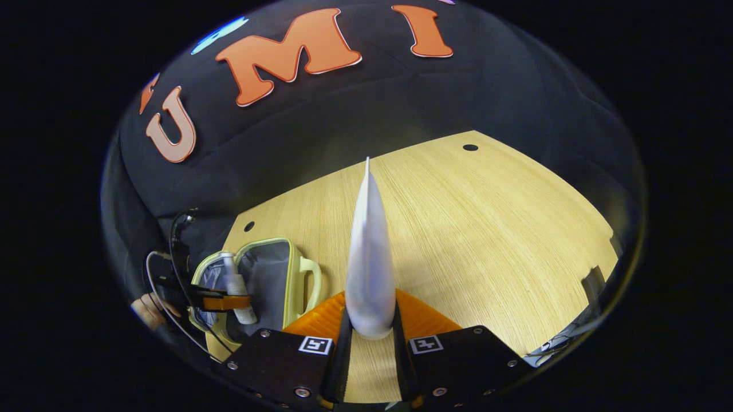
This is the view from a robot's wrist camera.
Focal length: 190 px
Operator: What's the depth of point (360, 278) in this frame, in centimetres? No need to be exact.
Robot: Around 10cm
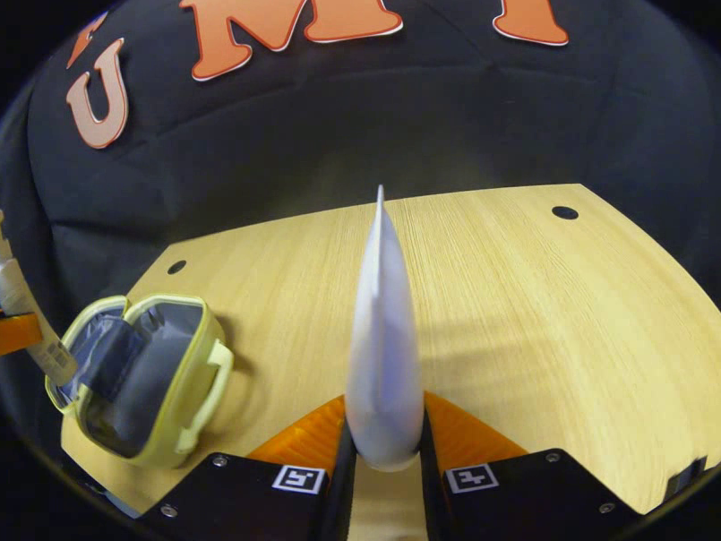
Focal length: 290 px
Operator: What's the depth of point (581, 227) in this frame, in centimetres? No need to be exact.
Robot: Around 40cm
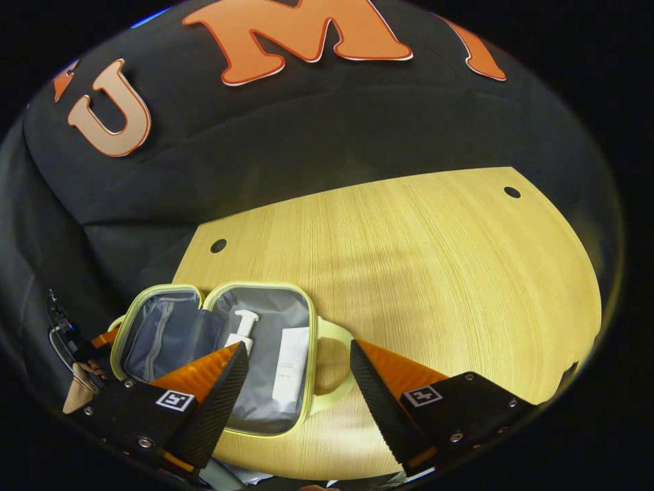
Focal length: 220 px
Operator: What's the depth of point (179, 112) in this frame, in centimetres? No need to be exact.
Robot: Around 27cm
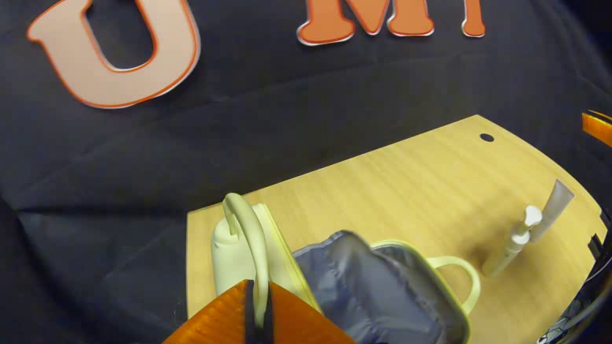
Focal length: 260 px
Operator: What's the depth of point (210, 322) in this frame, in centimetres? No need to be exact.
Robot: Around 9cm
